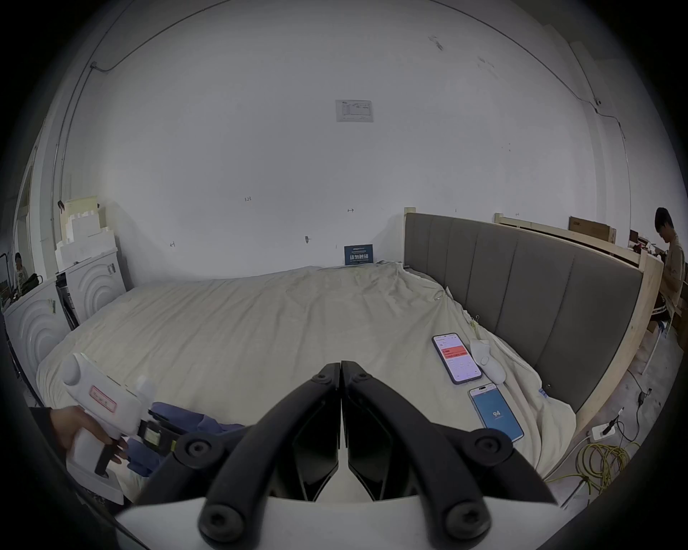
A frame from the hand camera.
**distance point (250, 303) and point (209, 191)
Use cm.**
roughly 82.6 centimeters

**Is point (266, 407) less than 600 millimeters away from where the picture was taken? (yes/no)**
Yes.

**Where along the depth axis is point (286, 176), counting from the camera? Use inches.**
The depth is 41.9 inches.

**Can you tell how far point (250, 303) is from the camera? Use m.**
Estimated at 0.772 meters.

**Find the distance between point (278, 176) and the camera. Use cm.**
It's 105.7 centimeters away.

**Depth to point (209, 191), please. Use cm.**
It's roughly 101.9 centimeters from the lens.

